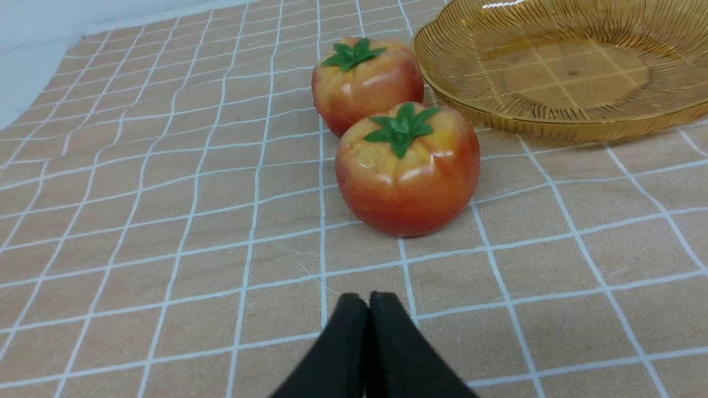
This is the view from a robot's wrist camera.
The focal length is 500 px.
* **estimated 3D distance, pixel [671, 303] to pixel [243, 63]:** 44.6 cm
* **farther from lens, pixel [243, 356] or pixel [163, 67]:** pixel [163, 67]
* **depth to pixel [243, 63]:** 53.3 cm
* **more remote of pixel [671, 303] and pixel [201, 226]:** pixel [201, 226]
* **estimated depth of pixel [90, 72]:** 59.0 cm
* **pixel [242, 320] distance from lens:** 27.2 cm
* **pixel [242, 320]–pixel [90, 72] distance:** 46.0 cm
